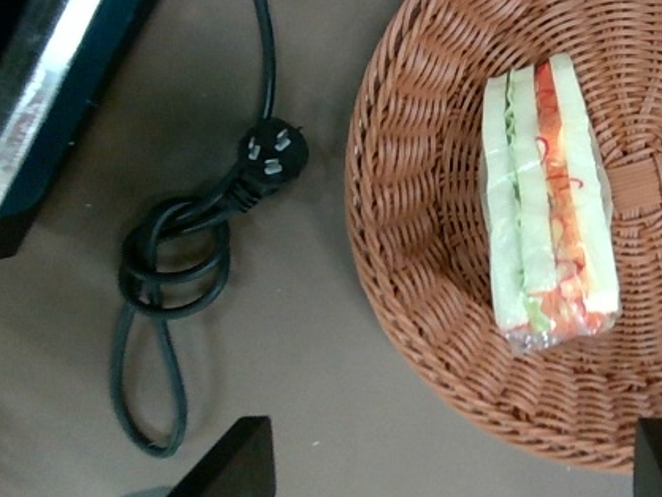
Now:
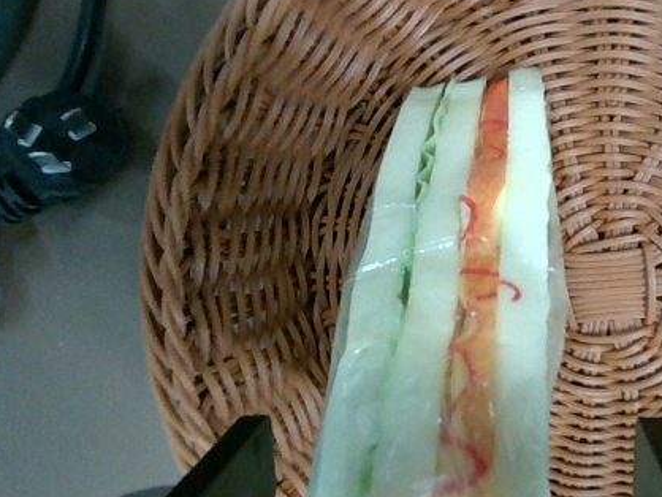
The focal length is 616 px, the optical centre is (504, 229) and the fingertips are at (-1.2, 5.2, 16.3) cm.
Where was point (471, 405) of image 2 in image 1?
[568, 241]
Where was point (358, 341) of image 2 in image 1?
[500, 219]
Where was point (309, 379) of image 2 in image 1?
[449, 280]
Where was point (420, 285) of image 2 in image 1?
[525, 189]
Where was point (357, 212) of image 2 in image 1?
[463, 167]
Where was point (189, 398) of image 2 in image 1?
[389, 291]
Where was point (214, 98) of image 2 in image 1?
[378, 105]
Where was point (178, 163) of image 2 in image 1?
[362, 149]
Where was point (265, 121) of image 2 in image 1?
[403, 115]
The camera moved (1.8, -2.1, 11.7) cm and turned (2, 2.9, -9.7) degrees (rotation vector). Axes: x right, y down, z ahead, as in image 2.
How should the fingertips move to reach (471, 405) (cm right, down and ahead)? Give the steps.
Same point in image 1: (568, 241)
Lens distortion: small
With the camera's turn undone = (568, 241) rotated by (-2, -2.9, 9.7) degrees = (532, 270)
Parallax in y = 270 - 405 = -135 px
Pixels from centre = 270 - 229 = 41 px
Depth = (focal length × move down - pixels from centre × move ahead) / parallax = (616 × (-2.1) - 41 × 11.7) / (-135) = (-1293.6 - 479.7) / (-135) = -1773.3 / (-135) = 13.1 cm
Right of the camera = (x - centre x) × depth / focal length = (471 - 504) × 13.1 / 616 = -0.7 cm
Down from the camera = (y - centre y) × depth / focal length = (405 - 229) × 13.1 / 616 = 3.7 cm
From the fingertips = (right, down, depth) - fingertips = (-0.7, 3.7, 13.1) - (-1.2, 5.2, 16.3) = (0.5, -1.5, -3.2) cm
Is that point where the fingertips would close? no
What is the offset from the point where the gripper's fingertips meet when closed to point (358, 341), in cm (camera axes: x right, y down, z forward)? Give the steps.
Same point in image 1: (500, 219)
Lens distortion: small
With the camera's turn undone = (500, 219) rotated by (-2, -2.9, 9.7) degrees = (469, 237)
Parallax in x = 469 - 358 = 111 px
Pixels from centre = 469 - 504 = -35 px
Depth = (focal length × move right - pixels from centre × move ahead) / parallax = (616 × 1.8 - (-35) × 11.7) / 111 = (1108.8 - (-409.5)) / 111 = 1518.3 / 111 = 13.7 cm
Right of the camera = (x - centre x) × depth / focal length = (358 - 504) × 13.7 / 616 = -3.2 cm
Down from the camera = (y - centre y) × depth / focal length = (341 - 229) × 13.7 / 616 = 2.5 cm
From the fingertips = (right, down, depth) - fingertips = (-3.2, 2.5, 13.7) - (-1.2, 5.2, 16.3) = (-2.0, -2.7, -2.6) cm
Is that point where the fingertips would close? no
